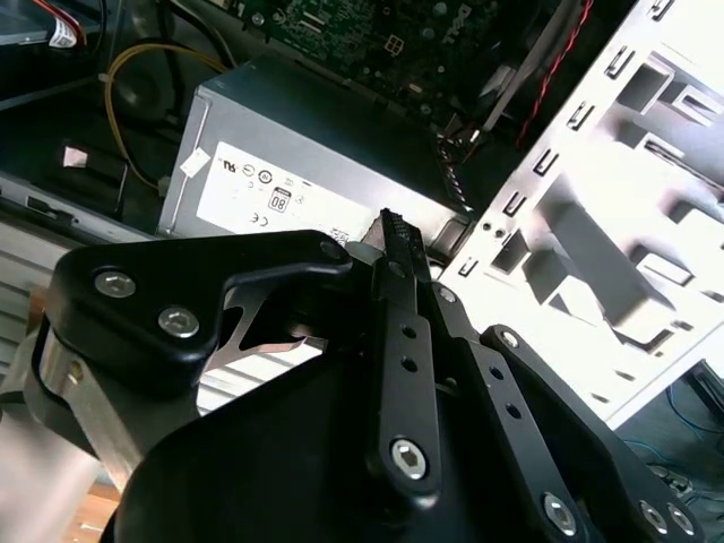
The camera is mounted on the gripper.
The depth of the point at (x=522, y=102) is 18.9 centimeters.
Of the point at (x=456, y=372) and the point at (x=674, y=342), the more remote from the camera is the point at (x=674, y=342).
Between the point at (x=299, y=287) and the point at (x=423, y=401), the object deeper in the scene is the point at (x=299, y=287).
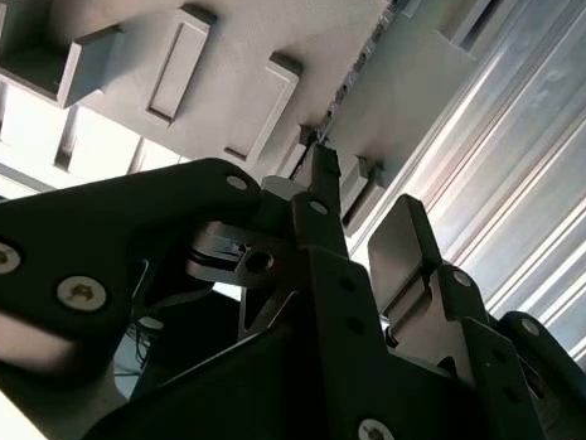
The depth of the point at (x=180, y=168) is 11.0 centimeters.
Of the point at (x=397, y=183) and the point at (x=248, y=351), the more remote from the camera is the point at (x=397, y=183).
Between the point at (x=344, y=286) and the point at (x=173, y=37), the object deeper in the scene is the point at (x=173, y=37).
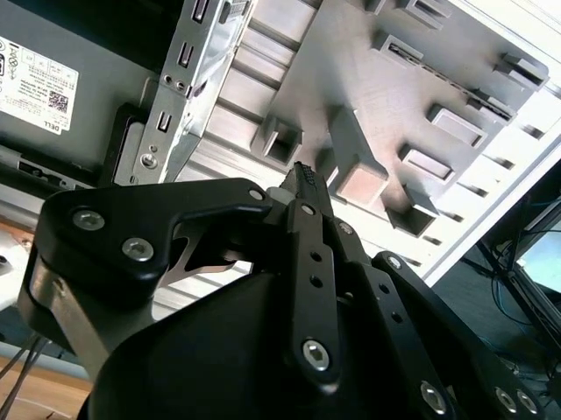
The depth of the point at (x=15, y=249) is 44.2 centimeters.
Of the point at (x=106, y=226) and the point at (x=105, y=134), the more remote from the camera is the point at (x=105, y=134).
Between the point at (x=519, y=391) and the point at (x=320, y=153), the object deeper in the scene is the point at (x=320, y=153).
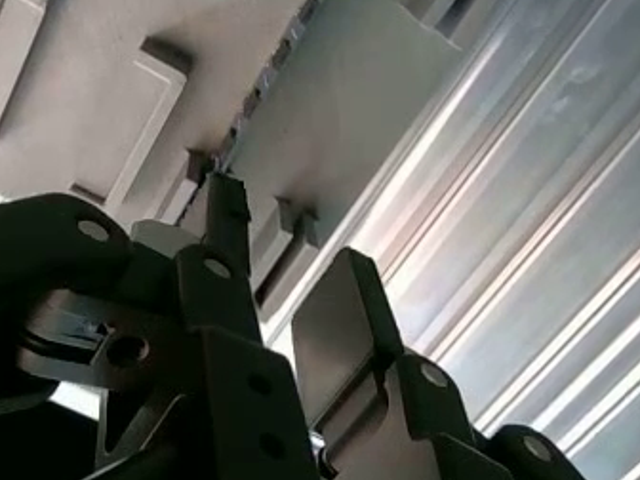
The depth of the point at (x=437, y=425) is 11.7 centimeters.
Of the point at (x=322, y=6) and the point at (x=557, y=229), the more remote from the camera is the point at (x=557, y=229).
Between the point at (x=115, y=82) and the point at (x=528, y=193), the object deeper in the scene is the point at (x=528, y=193).
